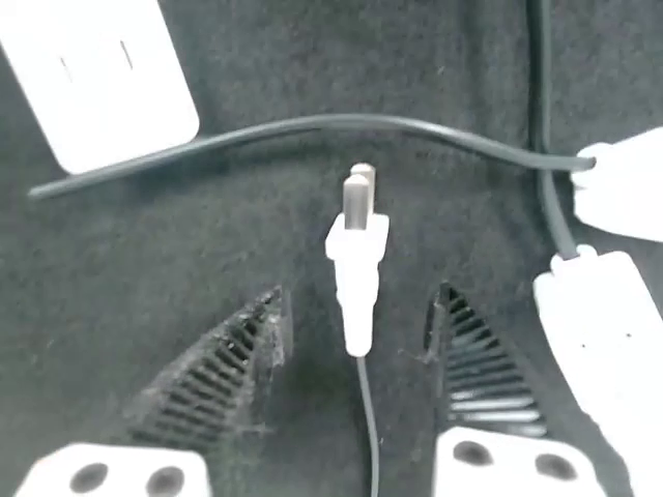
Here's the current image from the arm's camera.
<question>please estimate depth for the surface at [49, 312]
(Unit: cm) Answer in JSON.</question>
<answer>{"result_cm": 13.4}</answer>
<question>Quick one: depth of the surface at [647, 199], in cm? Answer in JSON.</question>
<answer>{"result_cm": 12.4}</answer>
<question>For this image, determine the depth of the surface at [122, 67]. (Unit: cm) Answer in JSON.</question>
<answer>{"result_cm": 11.2}</answer>
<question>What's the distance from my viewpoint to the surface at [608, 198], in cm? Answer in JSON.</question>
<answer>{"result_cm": 12.9}</answer>
